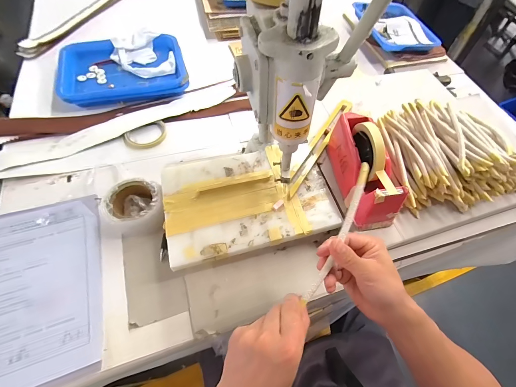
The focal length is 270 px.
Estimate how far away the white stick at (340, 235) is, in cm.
31.6
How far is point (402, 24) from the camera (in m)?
0.881
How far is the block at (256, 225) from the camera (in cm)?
49.3
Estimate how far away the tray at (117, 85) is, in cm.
67.9
